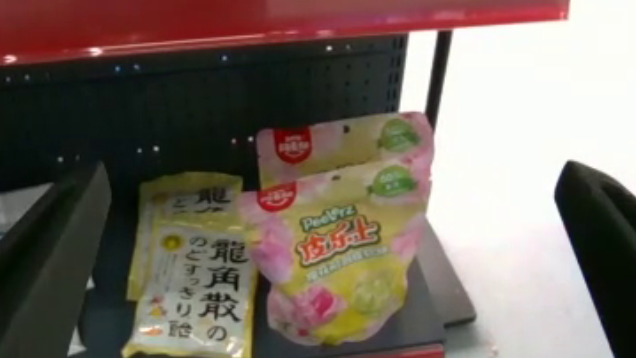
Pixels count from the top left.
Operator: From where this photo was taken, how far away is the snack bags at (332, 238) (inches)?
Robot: about 21.2 in
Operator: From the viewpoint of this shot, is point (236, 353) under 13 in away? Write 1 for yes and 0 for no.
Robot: 0
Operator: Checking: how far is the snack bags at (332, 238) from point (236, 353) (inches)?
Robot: about 6.4 in
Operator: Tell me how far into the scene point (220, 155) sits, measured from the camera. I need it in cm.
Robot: about 77.3 cm
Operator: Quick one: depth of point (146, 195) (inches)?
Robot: about 29.1 in
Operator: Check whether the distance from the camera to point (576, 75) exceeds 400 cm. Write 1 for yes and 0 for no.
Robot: 0
